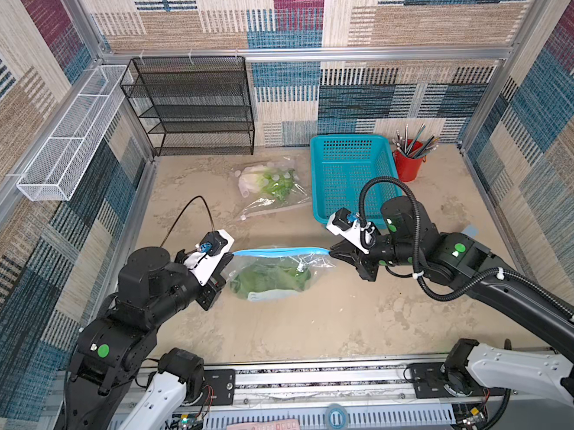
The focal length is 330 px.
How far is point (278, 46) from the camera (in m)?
0.956
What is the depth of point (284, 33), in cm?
92.4
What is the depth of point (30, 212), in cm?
70.6
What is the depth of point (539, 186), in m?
0.895
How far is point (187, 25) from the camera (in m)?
0.897
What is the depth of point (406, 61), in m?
1.008
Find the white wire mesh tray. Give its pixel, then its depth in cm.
(58, 170), 71.8 cm
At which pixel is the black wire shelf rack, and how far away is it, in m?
(208, 97), 1.100 m
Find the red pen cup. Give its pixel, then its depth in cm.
(409, 165), 109.4 cm
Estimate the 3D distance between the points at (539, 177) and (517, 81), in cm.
29.5
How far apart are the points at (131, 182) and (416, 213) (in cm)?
98.8
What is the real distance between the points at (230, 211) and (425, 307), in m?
0.629
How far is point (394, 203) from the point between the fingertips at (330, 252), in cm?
20.2
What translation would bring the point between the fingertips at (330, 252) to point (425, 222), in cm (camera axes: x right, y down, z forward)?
13.8, -8.6, -16.4
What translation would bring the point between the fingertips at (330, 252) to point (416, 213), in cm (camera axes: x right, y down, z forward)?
11.7, -10.2, -17.9
